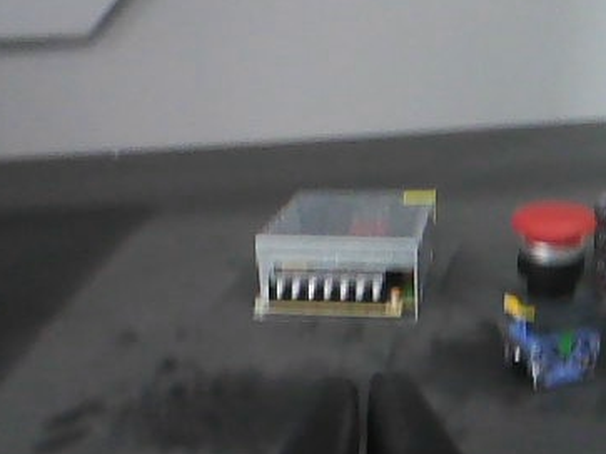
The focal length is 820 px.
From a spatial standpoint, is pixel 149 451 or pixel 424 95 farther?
pixel 424 95

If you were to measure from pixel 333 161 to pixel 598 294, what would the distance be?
0.415m

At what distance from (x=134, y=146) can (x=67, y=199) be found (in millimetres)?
210

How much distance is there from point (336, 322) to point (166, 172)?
42.9cm

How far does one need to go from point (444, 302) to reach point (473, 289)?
2.5 centimetres

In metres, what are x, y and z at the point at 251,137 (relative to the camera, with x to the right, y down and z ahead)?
(-0.060, -0.106, 0.977)

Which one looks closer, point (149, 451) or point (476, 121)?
point (149, 451)

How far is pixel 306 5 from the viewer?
933 mm

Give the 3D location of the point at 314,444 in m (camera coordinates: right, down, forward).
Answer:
(0.001, 0.025, 0.095)

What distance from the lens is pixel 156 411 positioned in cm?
38.7

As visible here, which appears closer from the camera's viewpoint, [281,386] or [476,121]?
[281,386]

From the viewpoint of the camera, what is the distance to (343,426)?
0.324 ft

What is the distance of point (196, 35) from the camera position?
0.939 m

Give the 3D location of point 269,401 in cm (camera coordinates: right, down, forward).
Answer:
(-1.5, 8.2, 38.7)

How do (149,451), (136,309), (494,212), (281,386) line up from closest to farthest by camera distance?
1. (149,451)
2. (281,386)
3. (136,309)
4. (494,212)

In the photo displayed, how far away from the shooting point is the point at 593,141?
2.824 ft

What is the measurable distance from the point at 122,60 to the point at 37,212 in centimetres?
27.1

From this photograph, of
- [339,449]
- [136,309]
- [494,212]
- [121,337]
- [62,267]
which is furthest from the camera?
[494,212]

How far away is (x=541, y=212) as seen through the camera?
0.382 meters

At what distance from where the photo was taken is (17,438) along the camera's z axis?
37.6 cm

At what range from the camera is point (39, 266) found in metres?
0.602

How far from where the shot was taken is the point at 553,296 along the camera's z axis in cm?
37.4

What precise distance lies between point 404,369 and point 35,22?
2.208ft
